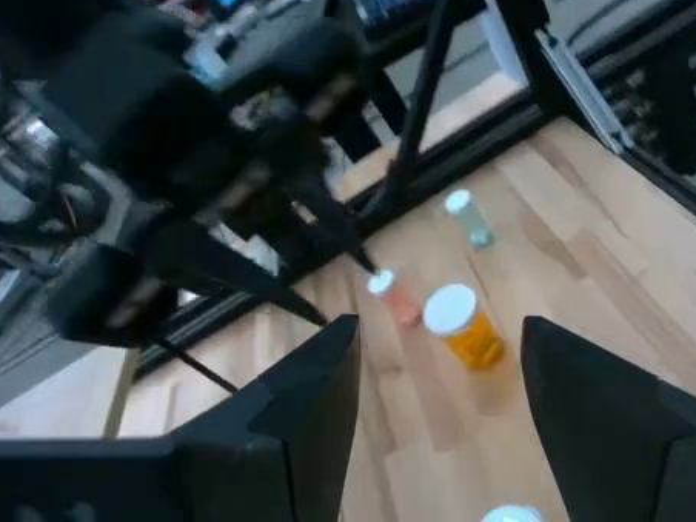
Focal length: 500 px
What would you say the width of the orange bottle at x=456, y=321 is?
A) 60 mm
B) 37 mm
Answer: B) 37 mm
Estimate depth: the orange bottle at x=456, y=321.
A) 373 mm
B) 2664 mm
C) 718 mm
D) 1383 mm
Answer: A) 373 mm
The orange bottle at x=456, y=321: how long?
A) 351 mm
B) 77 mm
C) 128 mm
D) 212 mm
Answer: B) 77 mm
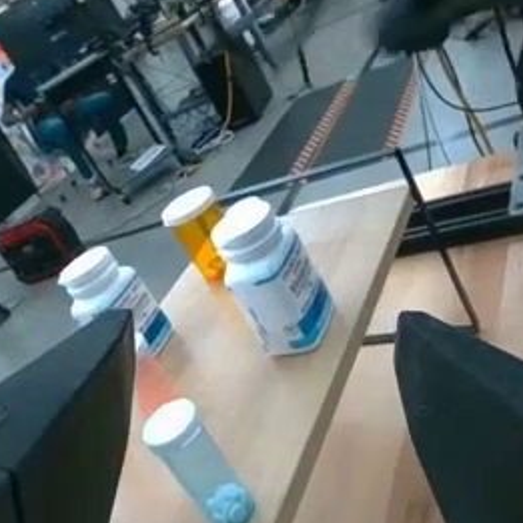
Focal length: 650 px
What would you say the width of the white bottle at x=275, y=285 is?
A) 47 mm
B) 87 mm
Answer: A) 47 mm
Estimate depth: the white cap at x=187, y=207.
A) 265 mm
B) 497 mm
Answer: B) 497 mm
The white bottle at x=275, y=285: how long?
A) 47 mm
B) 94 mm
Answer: B) 94 mm
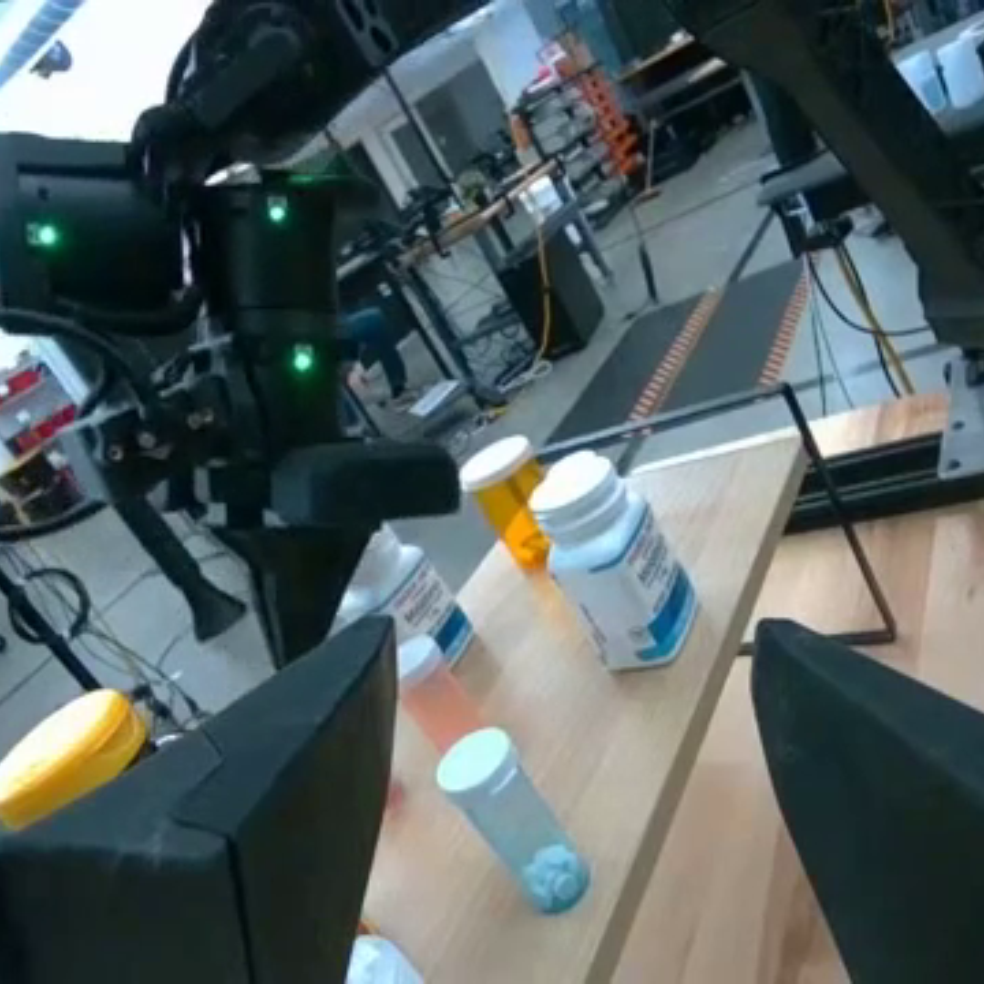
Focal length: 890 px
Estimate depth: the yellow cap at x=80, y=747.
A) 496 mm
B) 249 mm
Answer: B) 249 mm
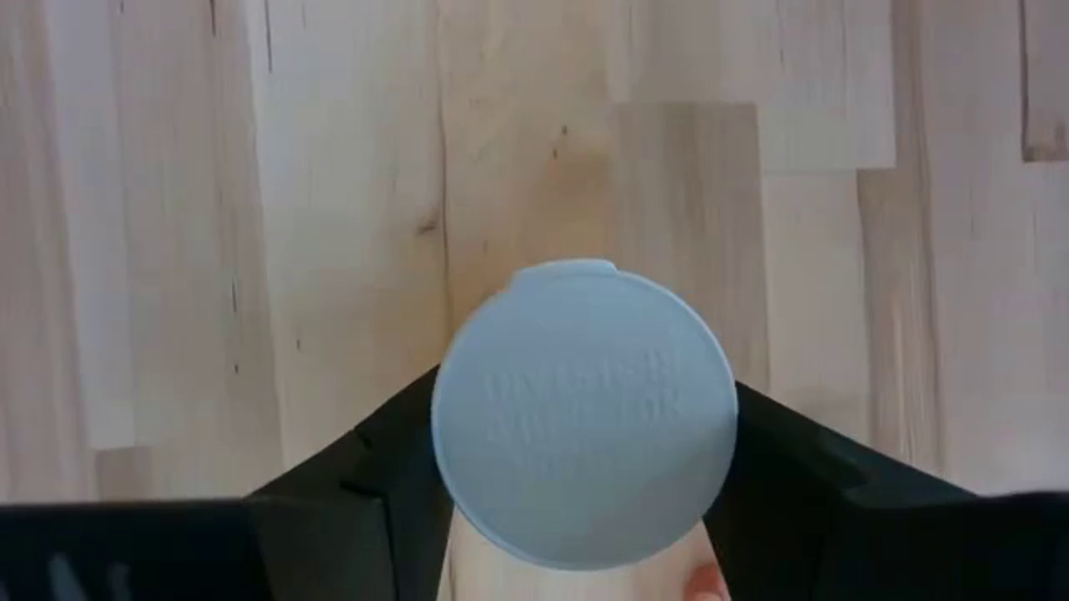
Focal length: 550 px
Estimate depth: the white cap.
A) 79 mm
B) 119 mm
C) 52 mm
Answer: A) 79 mm
